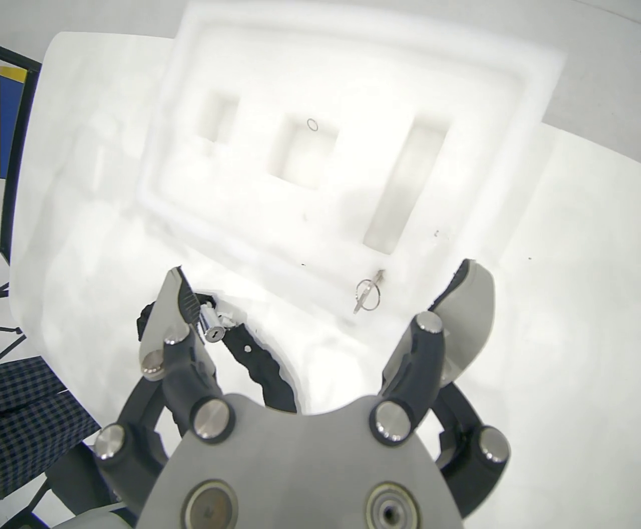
Question: Guess how far pixel 218,365 is from the lens. (in millimetres) Roughly is fine. Spell it out.
Answer: two hundred seventy-seven millimetres

Question: Guess how far the key located at 368,295 is from the lens. (in millimetres) Roughly is fine. Spell it out.
Answer: one hundred eighty-one millimetres

Question: Guess how far pixel 516,336 is from the lens. (in millimetres) Roughly is fine. Spell it out.
Answer: one hundred seventy-five millimetres

